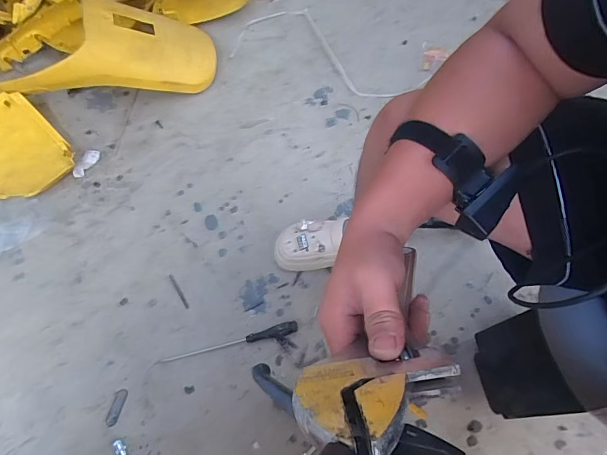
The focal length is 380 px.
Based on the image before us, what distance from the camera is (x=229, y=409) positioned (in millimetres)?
782

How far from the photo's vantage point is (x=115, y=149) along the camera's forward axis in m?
1.034

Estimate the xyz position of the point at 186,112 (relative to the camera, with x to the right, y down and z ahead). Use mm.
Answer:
(-333, -327, 1083)

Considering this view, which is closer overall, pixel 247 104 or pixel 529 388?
pixel 529 388

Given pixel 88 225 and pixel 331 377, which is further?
pixel 88 225

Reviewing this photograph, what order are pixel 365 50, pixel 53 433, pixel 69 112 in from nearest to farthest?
pixel 53 433
pixel 69 112
pixel 365 50

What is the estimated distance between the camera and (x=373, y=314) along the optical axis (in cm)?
25.8

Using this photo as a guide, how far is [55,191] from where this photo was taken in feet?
3.203

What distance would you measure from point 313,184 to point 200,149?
324 millimetres

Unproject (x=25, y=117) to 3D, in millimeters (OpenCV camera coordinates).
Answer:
(-763, -302, 1046)

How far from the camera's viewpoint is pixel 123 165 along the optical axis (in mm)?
1019

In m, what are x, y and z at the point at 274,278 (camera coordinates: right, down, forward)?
(-0.067, 0.118, 0.886)

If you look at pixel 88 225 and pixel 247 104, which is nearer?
pixel 88 225

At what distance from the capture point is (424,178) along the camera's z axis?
320 mm

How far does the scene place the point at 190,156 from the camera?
1025 millimetres

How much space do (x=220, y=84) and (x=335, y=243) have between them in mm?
610

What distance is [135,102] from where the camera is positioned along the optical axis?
3.534ft

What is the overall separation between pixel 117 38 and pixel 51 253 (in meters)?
0.561

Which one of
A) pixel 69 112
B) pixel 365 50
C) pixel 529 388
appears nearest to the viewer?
pixel 529 388

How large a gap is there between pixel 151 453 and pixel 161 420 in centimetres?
5.9

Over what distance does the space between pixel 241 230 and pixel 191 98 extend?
0.445 meters

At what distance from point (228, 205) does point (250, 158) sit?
0.482 ft

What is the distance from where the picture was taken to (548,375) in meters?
0.566
